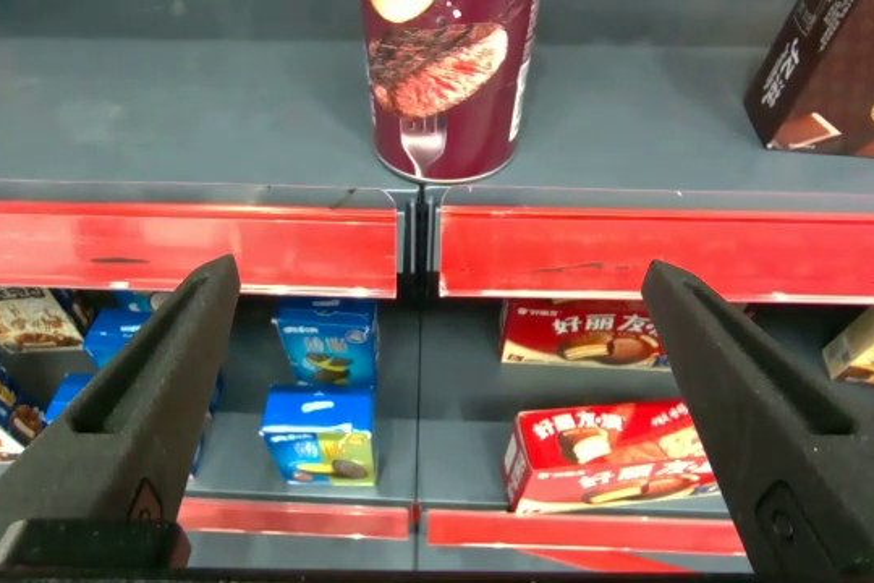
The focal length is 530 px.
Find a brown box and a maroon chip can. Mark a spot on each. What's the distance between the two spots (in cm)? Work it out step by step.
Brown box: at (835, 99), depth ≈ 21.9 cm
Maroon chip can: at (447, 46), depth ≈ 18.6 cm
Difference in the image plane ≈ 16.6 cm
Depth difference = 21.9 − 18.6 = 3.3 cm
Straight-line distance = √(difference in the image plane² + depth difference²) = √(16.6² + 3.3²) = 16.9 cm
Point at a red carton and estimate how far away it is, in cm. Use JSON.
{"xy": [598, 455], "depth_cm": 45.4}
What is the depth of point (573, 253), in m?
0.23
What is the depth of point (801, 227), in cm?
21.9
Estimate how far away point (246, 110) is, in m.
0.27
